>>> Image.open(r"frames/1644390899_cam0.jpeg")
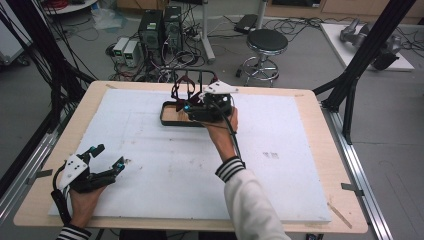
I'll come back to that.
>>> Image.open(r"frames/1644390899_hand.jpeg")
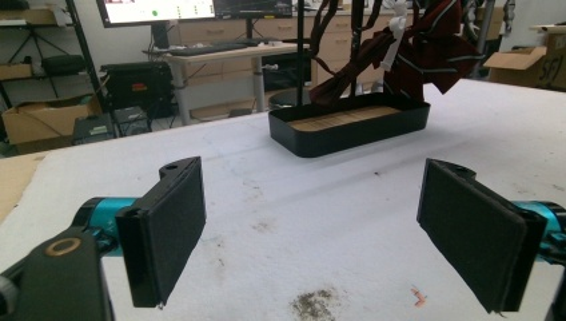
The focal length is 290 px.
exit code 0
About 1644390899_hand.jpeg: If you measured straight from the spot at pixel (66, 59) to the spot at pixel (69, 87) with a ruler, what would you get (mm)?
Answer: Looks like 314mm.
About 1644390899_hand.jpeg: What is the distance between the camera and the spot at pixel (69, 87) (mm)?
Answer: Close to 2488mm.
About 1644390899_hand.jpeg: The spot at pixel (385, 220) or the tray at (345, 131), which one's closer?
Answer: The spot at pixel (385, 220).
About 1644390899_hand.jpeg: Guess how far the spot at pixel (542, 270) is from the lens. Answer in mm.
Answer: 168mm.
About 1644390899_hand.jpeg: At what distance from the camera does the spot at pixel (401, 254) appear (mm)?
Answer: Estimated at 183mm.
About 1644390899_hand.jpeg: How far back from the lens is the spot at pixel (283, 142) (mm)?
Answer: It's 339mm away.
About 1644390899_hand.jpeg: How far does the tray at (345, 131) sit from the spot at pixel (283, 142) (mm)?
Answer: Around 73mm.
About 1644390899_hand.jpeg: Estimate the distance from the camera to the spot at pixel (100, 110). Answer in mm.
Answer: The depth is 2205mm.
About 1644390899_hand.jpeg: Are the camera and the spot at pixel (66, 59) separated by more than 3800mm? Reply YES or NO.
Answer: NO
